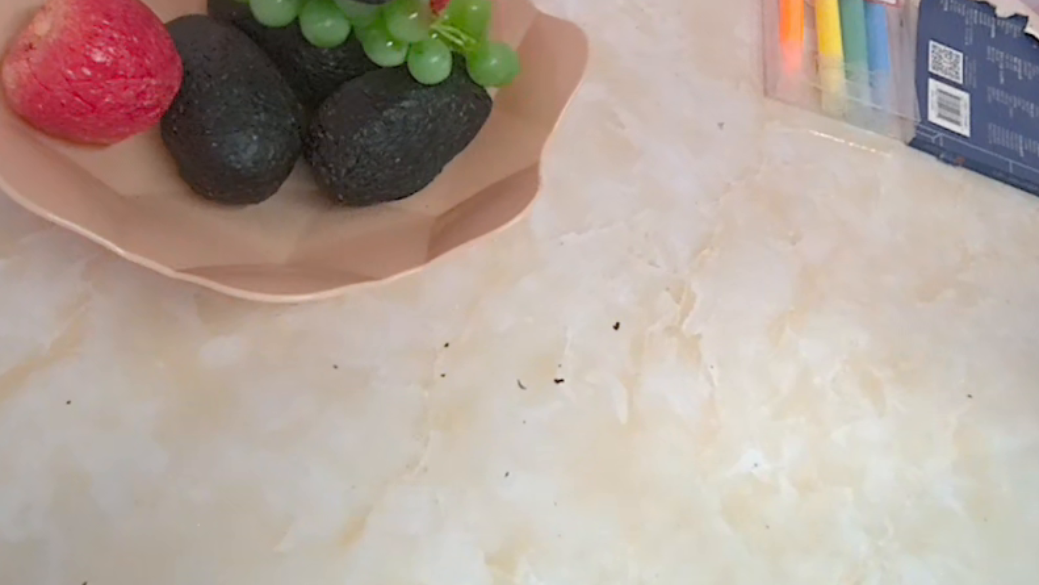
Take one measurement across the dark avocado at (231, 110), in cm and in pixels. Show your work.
Physical span ≈ 7.1 cm
Edges: (226, 202), (237, 28)
Apparent span = √((237 - 226)² + (202 - 28)²) = 174 px
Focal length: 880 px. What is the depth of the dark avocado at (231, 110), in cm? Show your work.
Depth = focal length · physical span / apparent span = 880 · 7.1 / 174 = 35.9 cm
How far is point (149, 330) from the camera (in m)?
0.349
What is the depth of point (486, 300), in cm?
40.2
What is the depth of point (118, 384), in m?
0.335
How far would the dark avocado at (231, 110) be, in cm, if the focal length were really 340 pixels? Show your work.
Depth = focal length · physical span / apparent span = 340 · 7.1 / 174 = 13.9 cm
